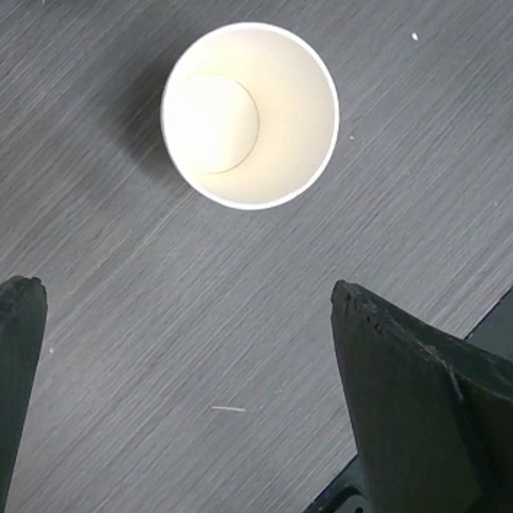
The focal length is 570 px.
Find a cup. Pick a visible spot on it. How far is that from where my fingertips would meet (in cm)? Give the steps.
Where the fingertips would meet: at (186, 289), depth: about 14.9 cm
Cup: at (250, 106), depth: about 35.8 cm
Ahead = object depth - fingertip depth = 35.8 - 14.9 = 20.9 cm
Right of the fingertips: about 3.6 cm
Down from the fingertips: about -8.9 cm
Distance = sqrt(ahead^2 + right^2 + down^2) = sqrt(20.9^2 + 3.6^2 + (-8.9)^2) = 23.0 cm
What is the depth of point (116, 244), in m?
0.356
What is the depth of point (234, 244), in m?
0.373
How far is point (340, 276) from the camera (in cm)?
39.2
